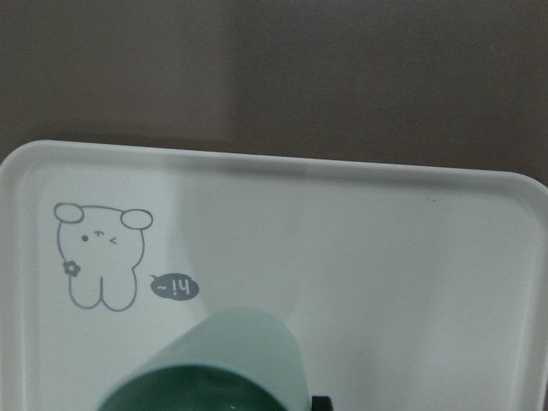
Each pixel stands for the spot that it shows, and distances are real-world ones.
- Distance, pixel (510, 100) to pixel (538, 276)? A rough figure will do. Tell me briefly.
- I get 9 cm.
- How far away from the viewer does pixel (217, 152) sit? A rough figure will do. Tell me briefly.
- Close to 22 cm.
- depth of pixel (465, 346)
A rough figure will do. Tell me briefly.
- 22 cm, roughly.
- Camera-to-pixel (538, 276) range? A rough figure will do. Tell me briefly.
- Its depth is about 21 cm.
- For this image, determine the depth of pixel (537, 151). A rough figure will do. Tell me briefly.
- 21 cm, roughly.
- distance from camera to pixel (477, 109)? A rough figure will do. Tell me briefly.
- I'd say 21 cm.
